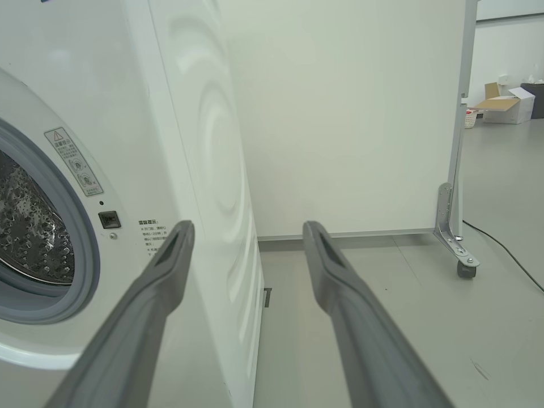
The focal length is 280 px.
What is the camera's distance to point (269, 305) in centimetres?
81.0

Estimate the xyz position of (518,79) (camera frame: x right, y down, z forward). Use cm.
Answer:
(251.4, -127.6, 314.5)

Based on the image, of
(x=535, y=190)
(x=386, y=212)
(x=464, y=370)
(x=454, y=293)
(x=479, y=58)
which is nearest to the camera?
(x=464, y=370)

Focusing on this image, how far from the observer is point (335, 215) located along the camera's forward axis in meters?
0.984

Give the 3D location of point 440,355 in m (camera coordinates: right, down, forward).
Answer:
(0.369, 0.333, 0.628)

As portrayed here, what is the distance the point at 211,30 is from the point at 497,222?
1209mm

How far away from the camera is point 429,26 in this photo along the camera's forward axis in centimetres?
78.5

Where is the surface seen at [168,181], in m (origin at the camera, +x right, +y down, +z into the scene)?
(-0.104, -0.023, 0.267)

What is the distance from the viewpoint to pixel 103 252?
319 millimetres

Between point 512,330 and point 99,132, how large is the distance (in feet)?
2.992

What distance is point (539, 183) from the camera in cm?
142.3

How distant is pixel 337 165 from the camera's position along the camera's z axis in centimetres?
92.3

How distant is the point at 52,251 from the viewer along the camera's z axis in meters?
0.595

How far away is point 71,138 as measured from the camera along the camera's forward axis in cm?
27.0

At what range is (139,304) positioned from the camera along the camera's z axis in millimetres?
66

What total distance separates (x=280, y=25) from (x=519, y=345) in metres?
0.966

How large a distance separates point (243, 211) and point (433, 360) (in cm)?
53.0

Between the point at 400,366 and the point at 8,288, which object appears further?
the point at 8,288

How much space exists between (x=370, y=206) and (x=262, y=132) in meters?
0.432

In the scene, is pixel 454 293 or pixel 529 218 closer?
pixel 454 293

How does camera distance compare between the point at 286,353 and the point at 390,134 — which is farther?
the point at 390,134

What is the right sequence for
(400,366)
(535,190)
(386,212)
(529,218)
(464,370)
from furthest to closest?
(535,190) > (529,218) > (386,212) > (464,370) > (400,366)

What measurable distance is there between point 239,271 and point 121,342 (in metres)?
0.476
